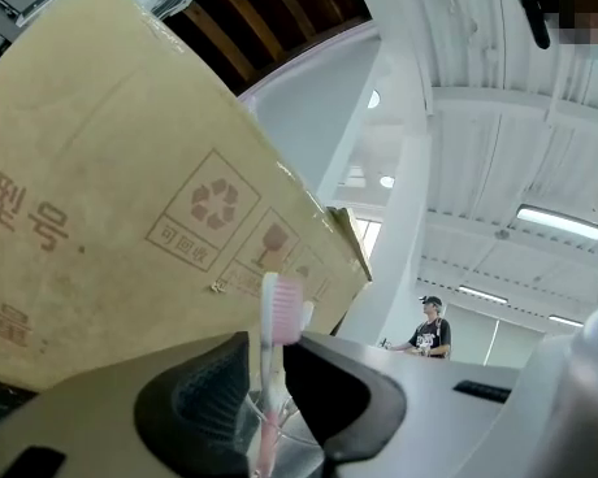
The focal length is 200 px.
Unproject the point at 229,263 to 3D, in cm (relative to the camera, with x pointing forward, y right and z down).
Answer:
(14.2, -5.2, 1.9)

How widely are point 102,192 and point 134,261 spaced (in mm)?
45

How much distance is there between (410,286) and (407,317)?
81.3 centimetres

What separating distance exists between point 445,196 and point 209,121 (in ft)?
10.19

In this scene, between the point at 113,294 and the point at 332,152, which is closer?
the point at 113,294

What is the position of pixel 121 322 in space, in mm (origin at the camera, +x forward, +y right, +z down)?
(91, -113, 56)

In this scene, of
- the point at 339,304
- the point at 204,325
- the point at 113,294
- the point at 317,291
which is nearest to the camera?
the point at 113,294

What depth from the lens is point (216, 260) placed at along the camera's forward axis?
0.13m

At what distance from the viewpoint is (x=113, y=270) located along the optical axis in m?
0.08

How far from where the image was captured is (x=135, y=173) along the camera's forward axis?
82 millimetres

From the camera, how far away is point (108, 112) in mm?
62

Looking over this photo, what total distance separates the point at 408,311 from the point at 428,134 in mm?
4596

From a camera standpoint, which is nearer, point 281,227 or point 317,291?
point 281,227

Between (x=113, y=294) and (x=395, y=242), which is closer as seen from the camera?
(x=113, y=294)

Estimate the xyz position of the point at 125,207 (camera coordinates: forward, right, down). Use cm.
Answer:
(8.2, -9.4, -1.8)

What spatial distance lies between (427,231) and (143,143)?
383.7cm

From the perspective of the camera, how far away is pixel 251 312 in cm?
17.6

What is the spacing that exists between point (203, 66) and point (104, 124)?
67 millimetres

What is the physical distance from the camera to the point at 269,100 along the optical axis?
4.140 feet

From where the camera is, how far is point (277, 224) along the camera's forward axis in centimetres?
16.5

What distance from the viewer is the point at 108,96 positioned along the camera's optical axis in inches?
2.32

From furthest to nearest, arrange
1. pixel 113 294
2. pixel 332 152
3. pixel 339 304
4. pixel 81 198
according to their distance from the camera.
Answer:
1. pixel 332 152
2. pixel 339 304
3. pixel 113 294
4. pixel 81 198

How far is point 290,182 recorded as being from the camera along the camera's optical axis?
161 millimetres
